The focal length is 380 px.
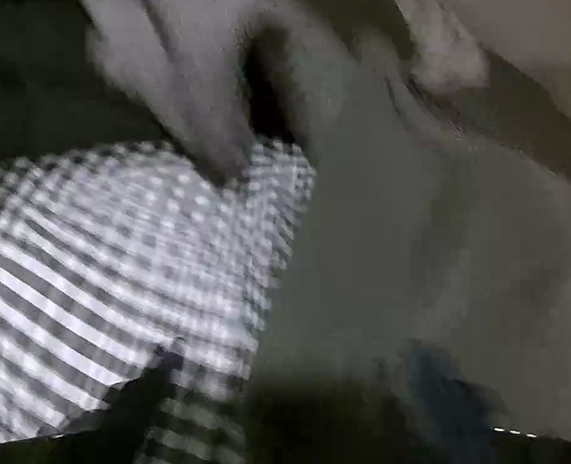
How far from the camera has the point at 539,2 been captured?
90.2 cm

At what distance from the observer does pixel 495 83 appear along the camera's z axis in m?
0.715

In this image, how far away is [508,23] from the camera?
0.994 metres

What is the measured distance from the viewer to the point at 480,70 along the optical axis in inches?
21.44

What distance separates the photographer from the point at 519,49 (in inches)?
40.88

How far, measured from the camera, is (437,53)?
1.665ft
